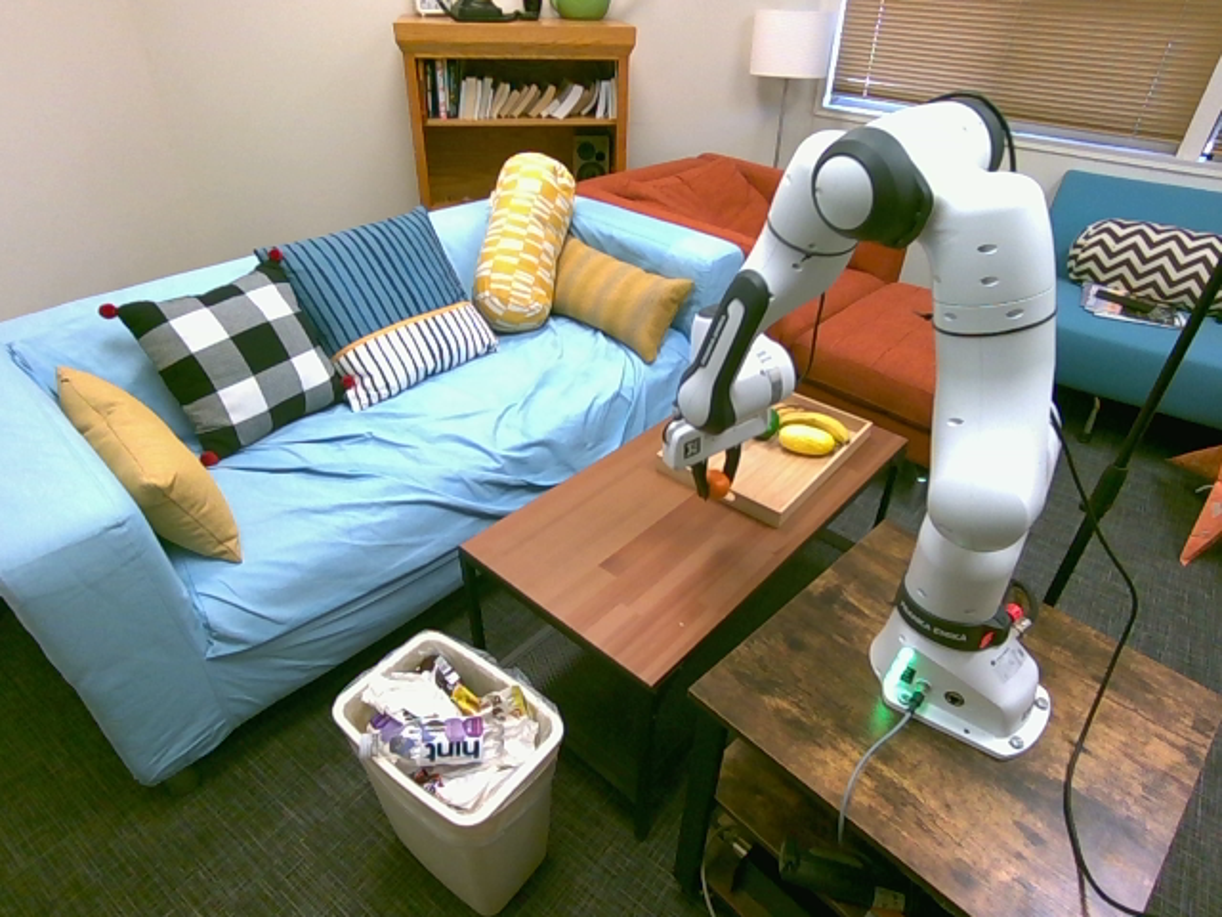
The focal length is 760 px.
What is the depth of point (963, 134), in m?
0.729
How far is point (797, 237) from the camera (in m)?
0.878
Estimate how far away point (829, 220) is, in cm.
84.9
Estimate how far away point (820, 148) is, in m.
0.827
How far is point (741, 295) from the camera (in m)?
0.934
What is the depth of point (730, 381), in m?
0.990
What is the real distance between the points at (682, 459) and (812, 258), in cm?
41.4
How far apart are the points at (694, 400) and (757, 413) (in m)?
0.090
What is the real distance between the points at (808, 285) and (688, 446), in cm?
36.6
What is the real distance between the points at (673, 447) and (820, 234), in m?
0.424
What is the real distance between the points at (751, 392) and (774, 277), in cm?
17.2
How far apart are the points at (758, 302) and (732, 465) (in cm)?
41.9
